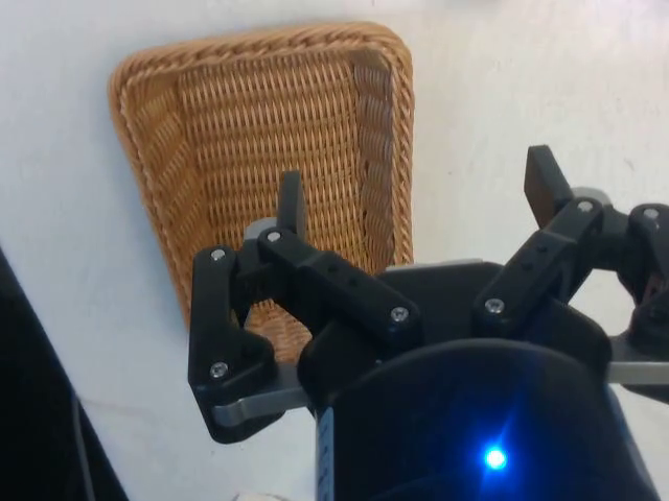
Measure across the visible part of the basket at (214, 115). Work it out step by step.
Physical size ≈ 19.1 cm
Edge pixels: (141, 192), (412, 121)
Size in the image = √((412 - 141)² + (192 - 121)²) = 280 px
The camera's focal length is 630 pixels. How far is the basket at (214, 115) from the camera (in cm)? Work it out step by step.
Distance from the camera = focal length × physical size / size in the image = 630 × 19.1 / 280 = 43.0 cm
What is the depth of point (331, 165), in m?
0.50
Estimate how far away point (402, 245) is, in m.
0.49
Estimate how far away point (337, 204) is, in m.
0.52
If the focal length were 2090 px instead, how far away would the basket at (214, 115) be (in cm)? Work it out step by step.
Distance from the camera = focal length × physical size / size in the image = 2090 × 19.1 / 280 = 142.6 cm
